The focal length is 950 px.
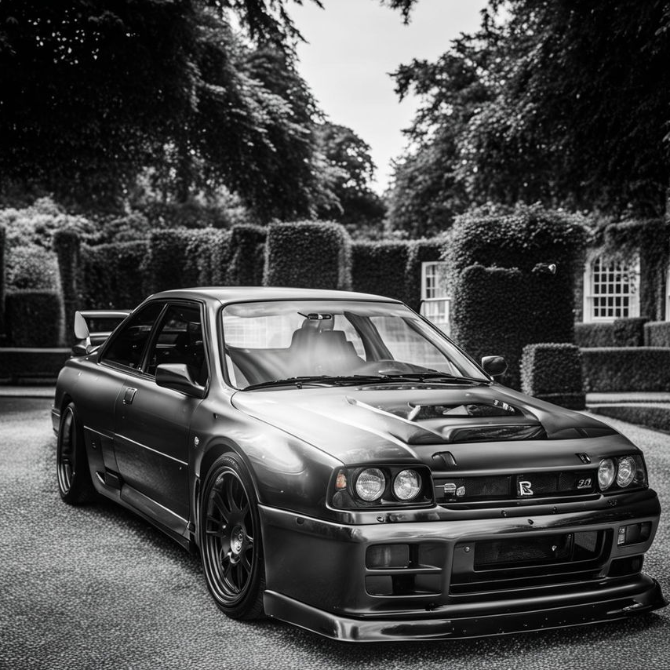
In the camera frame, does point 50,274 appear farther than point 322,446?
Yes

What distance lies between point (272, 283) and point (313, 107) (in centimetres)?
1267

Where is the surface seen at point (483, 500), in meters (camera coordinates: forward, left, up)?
(3.92, -0.61, -0.68)

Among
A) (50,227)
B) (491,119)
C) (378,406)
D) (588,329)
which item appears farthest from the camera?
(50,227)

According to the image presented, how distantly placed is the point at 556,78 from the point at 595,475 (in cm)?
1572

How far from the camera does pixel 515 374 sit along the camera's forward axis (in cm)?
1532

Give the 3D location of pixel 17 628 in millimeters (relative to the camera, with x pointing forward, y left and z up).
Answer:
(4319, 1468, -1355)

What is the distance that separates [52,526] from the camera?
6.46 metres

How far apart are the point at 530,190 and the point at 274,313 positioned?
2219 centimetres

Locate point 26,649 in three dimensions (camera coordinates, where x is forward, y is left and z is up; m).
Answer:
(4.03, 1.33, -1.36)

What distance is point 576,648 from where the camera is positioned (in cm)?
408

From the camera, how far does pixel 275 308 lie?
215 inches

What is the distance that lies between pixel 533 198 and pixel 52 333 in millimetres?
14054

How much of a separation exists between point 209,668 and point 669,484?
5.85m

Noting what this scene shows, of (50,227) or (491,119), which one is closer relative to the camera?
(491,119)

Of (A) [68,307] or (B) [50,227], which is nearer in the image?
(A) [68,307]

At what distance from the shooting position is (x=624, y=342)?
27.2 m

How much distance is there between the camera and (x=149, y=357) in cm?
601

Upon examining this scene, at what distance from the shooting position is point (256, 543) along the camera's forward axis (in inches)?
165

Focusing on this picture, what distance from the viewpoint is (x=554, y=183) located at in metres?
23.4

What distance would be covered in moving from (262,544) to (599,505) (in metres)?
1.48

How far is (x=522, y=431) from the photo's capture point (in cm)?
422

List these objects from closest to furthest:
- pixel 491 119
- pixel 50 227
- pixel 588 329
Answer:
pixel 491 119 → pixel 588 329 → pixel 50 227
